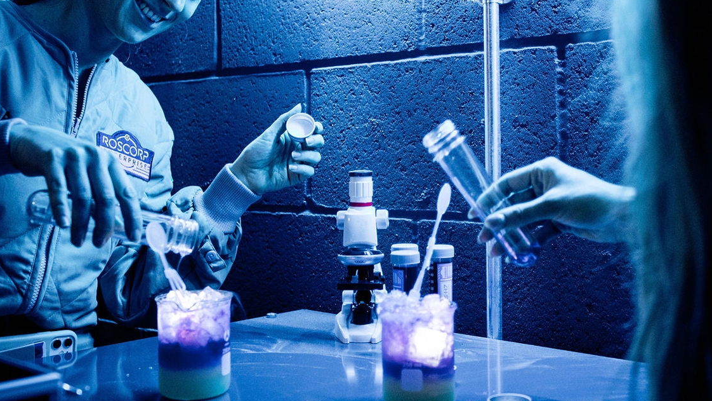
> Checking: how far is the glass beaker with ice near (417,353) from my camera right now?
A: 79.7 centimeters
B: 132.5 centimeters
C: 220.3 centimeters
A
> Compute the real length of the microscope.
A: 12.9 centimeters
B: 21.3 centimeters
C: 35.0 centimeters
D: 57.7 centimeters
B
